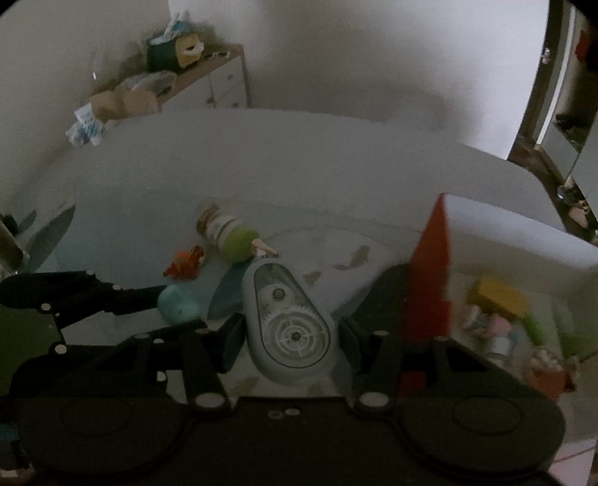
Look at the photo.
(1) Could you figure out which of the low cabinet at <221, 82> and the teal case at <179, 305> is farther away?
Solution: the low cabinet
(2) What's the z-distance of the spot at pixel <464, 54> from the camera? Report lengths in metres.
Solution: 0.703 metres
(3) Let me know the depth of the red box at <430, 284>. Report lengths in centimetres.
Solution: 20.9 centimetres
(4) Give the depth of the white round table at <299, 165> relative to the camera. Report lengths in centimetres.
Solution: 42.0 centimetres
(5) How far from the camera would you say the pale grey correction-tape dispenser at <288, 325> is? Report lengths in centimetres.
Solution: 13.3 centimetres
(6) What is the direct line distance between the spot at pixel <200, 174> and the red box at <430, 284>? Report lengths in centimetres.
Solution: 37.6 centimetres
